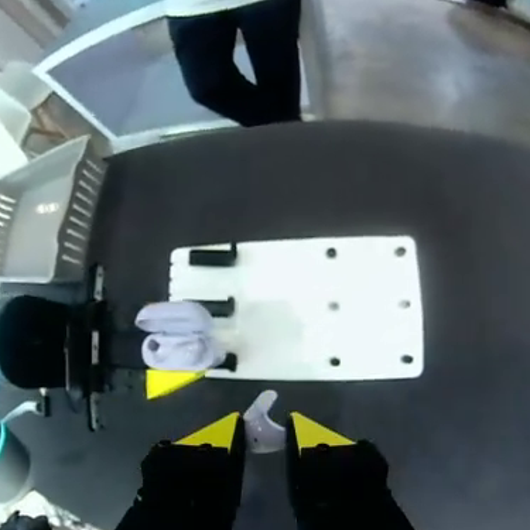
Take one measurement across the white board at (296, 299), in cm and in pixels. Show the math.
True size ≈ 15.6 cm
Edge pixels: (295, 241), (298, 379)
Size in the image = sqrt((298 - 295)^2 + (379 - 241)^2) = 138 px
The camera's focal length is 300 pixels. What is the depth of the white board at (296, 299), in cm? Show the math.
Depth = focal length * true size / size in the image = 300 * 15.6 / 138 = 33.9 cm
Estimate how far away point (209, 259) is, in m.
0.33
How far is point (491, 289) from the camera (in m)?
0.29
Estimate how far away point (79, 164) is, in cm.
33.3
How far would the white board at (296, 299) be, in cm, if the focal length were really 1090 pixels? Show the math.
Depth = focal length * true size / size in the image = 1090 * 15.6 / 138 = 123.2 cm
